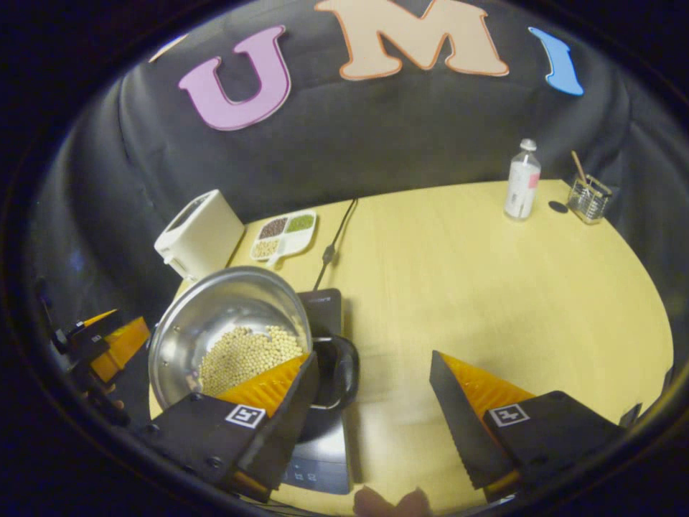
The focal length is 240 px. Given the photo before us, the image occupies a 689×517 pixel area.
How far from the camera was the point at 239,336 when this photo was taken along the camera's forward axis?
302mm

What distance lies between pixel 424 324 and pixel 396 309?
0.168 feet

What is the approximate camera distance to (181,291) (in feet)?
1.687

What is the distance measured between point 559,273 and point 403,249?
30.4 cm

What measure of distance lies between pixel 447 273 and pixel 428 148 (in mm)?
333

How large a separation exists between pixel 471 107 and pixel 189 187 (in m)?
0.744

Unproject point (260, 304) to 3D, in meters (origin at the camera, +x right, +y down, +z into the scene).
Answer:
(-0.118, 0.071, 0.303)

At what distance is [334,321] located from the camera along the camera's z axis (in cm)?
28.7

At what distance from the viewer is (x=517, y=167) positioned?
0.306 m

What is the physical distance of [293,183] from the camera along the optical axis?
1.777ft

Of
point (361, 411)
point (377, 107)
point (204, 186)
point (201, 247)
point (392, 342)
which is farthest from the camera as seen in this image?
point (204, 186)

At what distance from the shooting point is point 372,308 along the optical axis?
349 millimetres

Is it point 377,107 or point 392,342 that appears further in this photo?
point 377,107

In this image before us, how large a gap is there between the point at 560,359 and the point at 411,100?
0.588 metres

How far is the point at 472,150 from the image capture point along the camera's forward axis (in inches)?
17.08

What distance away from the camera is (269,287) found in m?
0.270

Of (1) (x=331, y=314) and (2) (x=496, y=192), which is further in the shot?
(2) (x=496, y=192)

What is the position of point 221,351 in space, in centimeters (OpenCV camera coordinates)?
(-19.2, 15.4, 28.7)

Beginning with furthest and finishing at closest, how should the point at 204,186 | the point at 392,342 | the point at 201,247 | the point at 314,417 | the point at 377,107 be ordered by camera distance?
the point at 204,186 → the point at 201,247 → the point at 377,107 → the point at 392,342 → the point at 314,417

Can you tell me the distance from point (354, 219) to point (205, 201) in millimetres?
361

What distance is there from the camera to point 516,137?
37.1 centimetres

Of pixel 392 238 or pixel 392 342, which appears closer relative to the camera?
pixel 392 342

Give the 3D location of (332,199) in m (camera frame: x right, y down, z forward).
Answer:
(-0.034, -0.175, 0.584)
